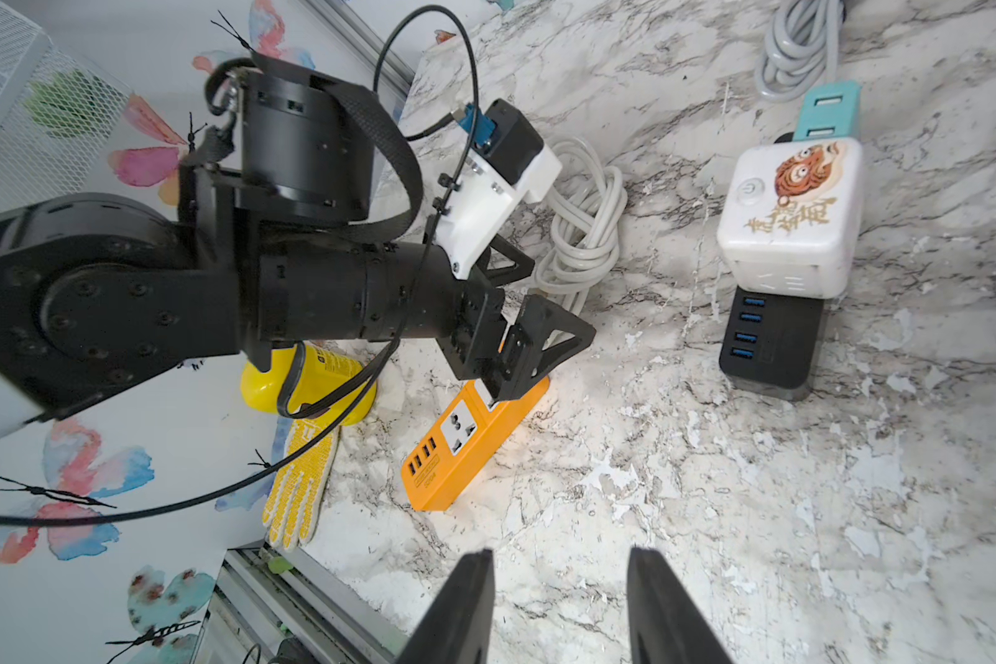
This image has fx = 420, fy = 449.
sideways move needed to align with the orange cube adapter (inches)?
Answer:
Left 2.7 inches.
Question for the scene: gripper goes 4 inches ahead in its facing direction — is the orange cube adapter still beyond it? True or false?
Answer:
True.
